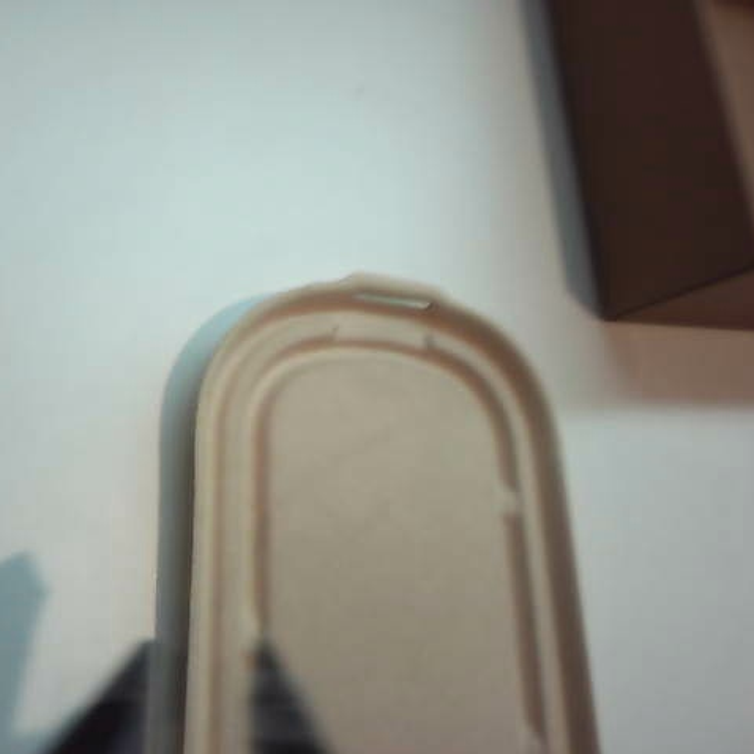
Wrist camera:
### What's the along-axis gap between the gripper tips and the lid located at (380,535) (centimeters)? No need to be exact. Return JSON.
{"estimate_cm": 11}

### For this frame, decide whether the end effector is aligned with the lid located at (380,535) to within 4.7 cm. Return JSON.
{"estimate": false}

